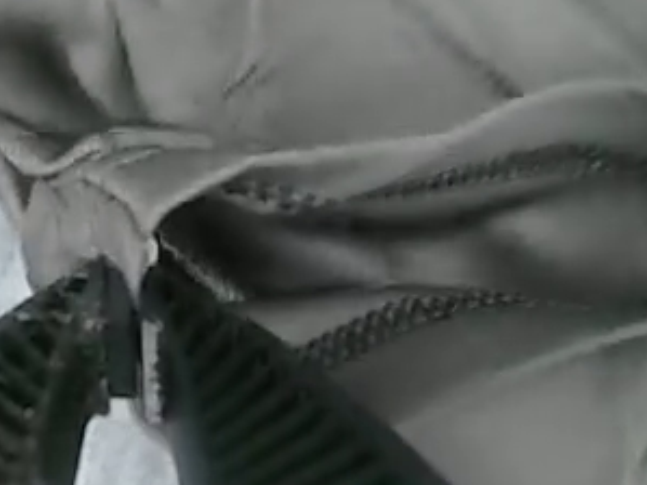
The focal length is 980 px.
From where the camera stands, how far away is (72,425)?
0.359 feet

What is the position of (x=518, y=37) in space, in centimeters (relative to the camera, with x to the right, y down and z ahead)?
(3.1, -3.2, 15.8)

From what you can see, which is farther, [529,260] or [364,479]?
[529,260]

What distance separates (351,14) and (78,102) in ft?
0.151

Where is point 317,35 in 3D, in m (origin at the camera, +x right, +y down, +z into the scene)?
(-0.001, -0.033, 0.155)

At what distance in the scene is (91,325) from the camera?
0.388ft

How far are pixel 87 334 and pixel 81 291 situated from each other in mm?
10

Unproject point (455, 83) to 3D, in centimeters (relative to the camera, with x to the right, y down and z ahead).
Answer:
(2.1, -2.6, 16.0)

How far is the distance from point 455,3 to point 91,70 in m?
0.058

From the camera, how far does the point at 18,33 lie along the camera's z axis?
0.149 m

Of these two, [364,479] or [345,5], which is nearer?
[364,479]

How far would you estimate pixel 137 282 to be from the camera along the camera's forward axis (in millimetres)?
129

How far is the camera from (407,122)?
16.0 centimetres

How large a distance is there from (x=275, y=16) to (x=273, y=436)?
7.5 cm

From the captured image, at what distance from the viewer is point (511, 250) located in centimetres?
16.7

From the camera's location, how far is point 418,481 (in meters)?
0.097

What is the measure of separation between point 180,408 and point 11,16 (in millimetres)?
73

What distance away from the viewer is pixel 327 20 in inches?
6.10

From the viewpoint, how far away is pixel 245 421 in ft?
0.343

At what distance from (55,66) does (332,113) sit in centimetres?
4.5
